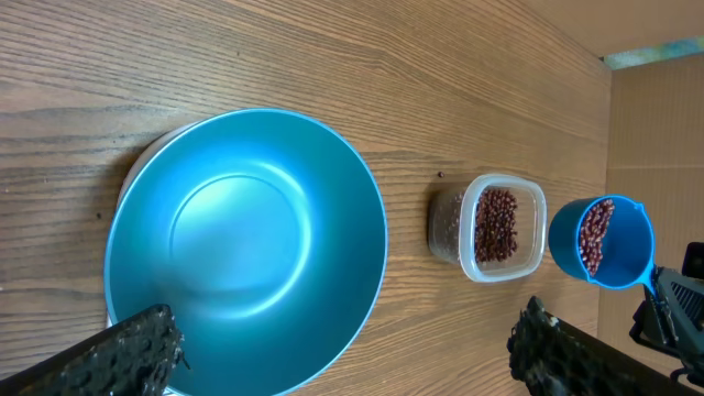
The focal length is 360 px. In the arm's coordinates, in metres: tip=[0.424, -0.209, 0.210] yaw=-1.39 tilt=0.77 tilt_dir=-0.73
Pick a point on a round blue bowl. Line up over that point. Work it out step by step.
Round blue bowl: pixel (248, 241)
Spot straight below the gripper: (187, 244)
Offset right in the image ≈ 0.042 m
Offset up in the image ≈ 0.000 m
Image right, in the arm's axes = (cos(yaw), sin(yaw)) = (cos(-1.39), sin(-1.39)) = (0.180, -0.984)
Image up, in the arm's axes = (-sin(yaw), cos(yaw)) = (0.984, 0.180)
Move = offset right × image right + offset up × image up = 0.042 × (0.180, -0.984) + 0.000 × (0.984, 0.180) = (0.008, -0.041) m
Goal = tip + move = (0.424, -0.209) + (0.008, -0.041) = (0.432, -0.250) m
Length of the move = √(0.008² + (-0.041)²) = 0.042 m
Lined up before moving (within 0.02 m)? 0.042 ≥ 0.02, so no
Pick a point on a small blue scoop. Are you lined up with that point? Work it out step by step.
Small blue scoop: pixel (627, 265)
Spot straight below the gripper: (187, 244)
Offset right in the image ≈ 0.359 m
Offset up in the image ≈ -0.032 m
Image right, in the arm's axes = (cos(yaw), sin(yaw)) = (cos(-1.39), sin(-1.39)) = (0.180, -0.984)
Image up, in the arm's axes = (-sin(yaw), cos(yaw)) = (0.984, 0.180)
Move = offset right × image right + offset up × image up = 0.359 × (0.180, -0.984) + (-0.032) × (0.984, 0.180) = (0.033, -0.359) m
Goal = tip + move = (0.424, -0.209) + (0.033, -0.359) = (0.457, -0.568) m
Length of the move = √(0.033² + (-0.359)²) = 0.361 m
Lined up (within 0.02 m)? 0.361 ≥ 0.02, so no
